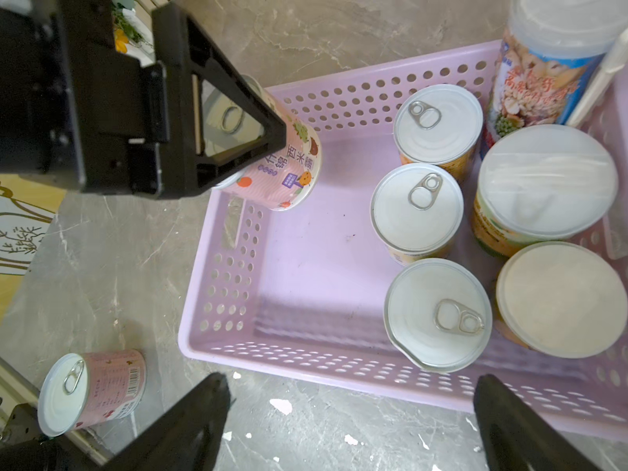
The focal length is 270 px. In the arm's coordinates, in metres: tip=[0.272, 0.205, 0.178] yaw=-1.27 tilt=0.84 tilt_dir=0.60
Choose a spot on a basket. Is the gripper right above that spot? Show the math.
Basket: pixel (292, 277)
Where the gripper would land: (403, 355)
Offset right in the picture ≈ -0.122 m
Offset up in the picture ≈ 0.075 m
Picture right, in the arm's axes = (cos(yaw), sin(yaw)) = (cos(-1.27), sin(-1.27)) = (0.296, -0.955)
Picture up, in the arm's axes = (-sin(yaw), cos(yaw)) = (0.955, 0.296)
Move = offset right × picture right + offset up × picture up = -0.122 × (0.296, -0.955) + 0.075 × (0.955, 0.296) = (0.036, 0.139) m
Goal = tip + move = (0.272, 0.205) + (0.036, 0.139) = (0.308, 0.344) m
Length of the move = √(0.036² + 0.139²) = 0.144 m
Lined up (within 0.02 m)? 0.144 ≥ 0.02, so no
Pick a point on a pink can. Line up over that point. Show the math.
Pink can: pixel (93, 386)
Where the gripper would land: (403, 355)
Offset right in the picture ≈ -0.320 m
Offset up in the picture ≈ -0.036 m
Picture right, in the arm's axes = (cos(yaw), sin(yaw)) = (cos(-1.27), sin(-1.27)) = (0.296, -0.955)
Picture up, in the arm's axes = (-sin(yaw), cos(yaw)) = (0.955, 0.296)
Move = offset right × picture right + offset up × picture up = -0.320 × (0.296, -0.955) + (-0.036) × (0.955, 0.296) = (-0.129, 0.295) m
Goal = tip + move = (0.272, 0.205) + (-0.129, 0.295) = (0.143, 0.500) m
Length of the move = √((-0.129)² + 0.295²) = 0.322 m
Already lined up (within 0.02 m)? 0.322 ≥ 0.02, so no
